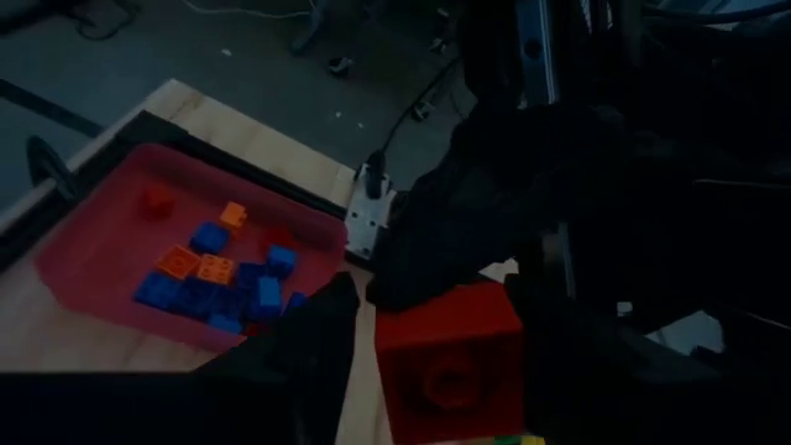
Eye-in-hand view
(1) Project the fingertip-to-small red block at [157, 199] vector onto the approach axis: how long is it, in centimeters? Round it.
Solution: 33 centimetres
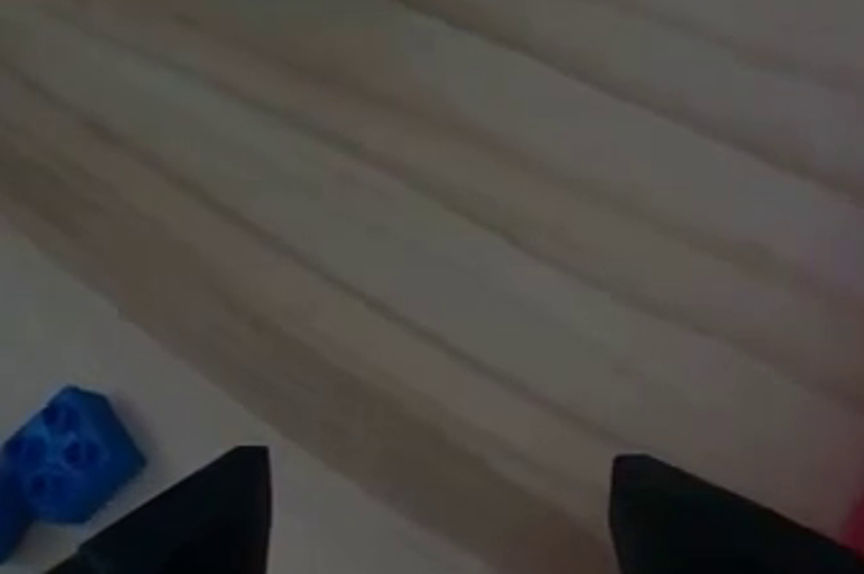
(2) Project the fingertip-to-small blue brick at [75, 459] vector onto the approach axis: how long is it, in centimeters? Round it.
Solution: 14 centimetres
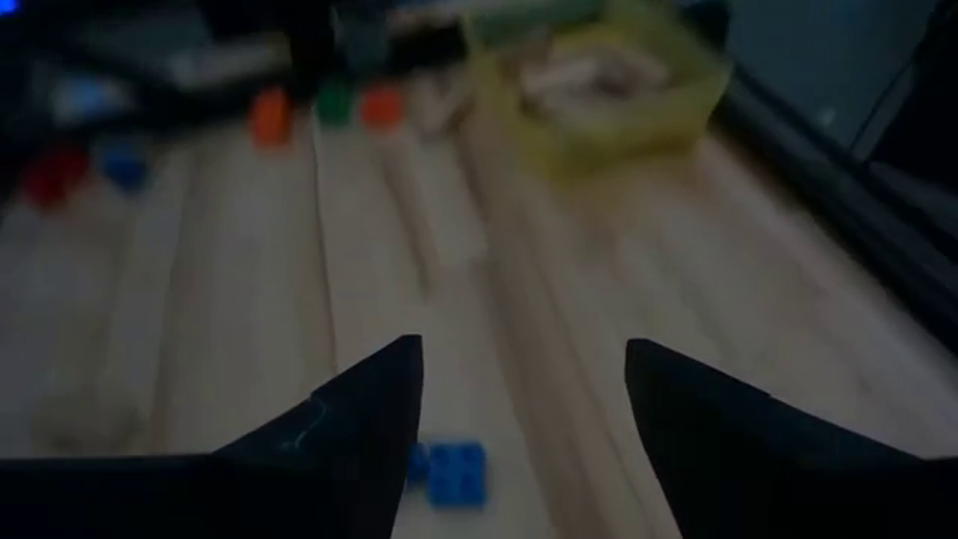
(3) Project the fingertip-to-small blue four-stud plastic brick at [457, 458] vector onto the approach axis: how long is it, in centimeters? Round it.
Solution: 13 centimetres
